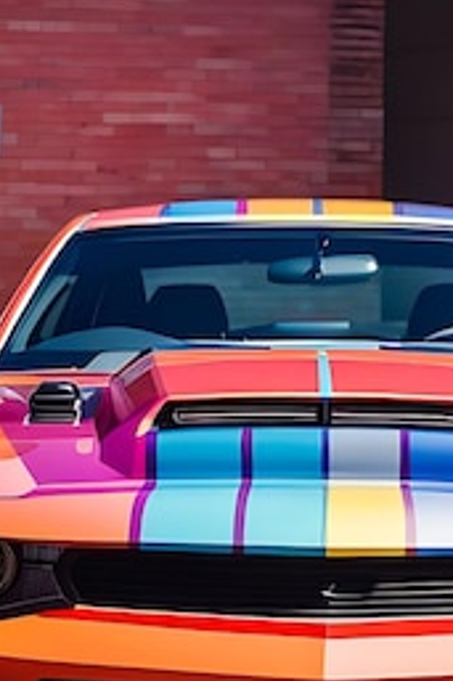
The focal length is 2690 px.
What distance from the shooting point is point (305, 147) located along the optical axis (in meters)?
15.2

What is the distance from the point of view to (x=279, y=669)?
4184 millimetres

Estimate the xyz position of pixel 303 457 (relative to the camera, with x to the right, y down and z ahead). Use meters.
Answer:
(0.13, 0.19, 4.46)

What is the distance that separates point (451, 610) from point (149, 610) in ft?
1.59

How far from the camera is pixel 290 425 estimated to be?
15.2ft

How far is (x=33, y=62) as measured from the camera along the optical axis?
15182mm

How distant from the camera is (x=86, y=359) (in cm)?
599

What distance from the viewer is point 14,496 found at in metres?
4.43

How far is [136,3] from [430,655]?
11.3 meters

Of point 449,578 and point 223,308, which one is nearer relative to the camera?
point 449,578

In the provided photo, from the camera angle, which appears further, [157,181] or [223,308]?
[157,181]

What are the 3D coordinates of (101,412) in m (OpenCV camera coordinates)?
(-0.23, 0.13, 4.90)

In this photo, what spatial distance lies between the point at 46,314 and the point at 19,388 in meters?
0.83

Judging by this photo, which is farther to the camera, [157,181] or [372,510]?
[157,181]

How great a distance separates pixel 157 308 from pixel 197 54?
29.5 ft

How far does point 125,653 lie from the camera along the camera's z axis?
4236mm

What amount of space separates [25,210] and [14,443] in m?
10.5

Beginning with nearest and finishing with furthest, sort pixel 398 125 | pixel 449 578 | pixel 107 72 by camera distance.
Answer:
pixel 449 578, pixel 107 72, pixel 398 125

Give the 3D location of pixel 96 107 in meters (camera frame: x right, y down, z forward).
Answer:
(-0.72, -1.30, 15.17)

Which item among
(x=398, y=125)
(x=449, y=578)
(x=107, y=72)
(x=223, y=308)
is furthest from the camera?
(x=398, y=125)

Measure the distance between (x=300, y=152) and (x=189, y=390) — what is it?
415 inches

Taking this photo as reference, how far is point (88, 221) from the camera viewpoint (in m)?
6.65

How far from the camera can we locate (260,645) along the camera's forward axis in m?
4.21
